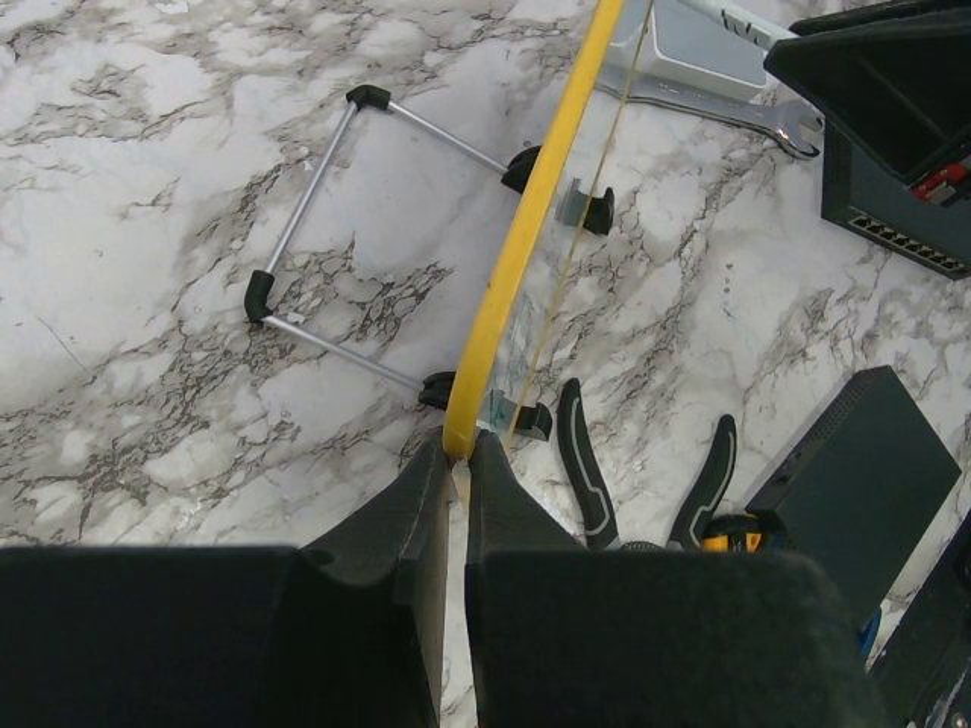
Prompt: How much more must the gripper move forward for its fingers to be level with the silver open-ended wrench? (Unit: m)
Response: To be level with the silver open-ended wrench, the gripper must still advance 0.363 meters.

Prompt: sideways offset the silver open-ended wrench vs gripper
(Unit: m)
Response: In the left-right direction, the silver open-ended wrench is displaced from the claw by 0.234 meters to the right.

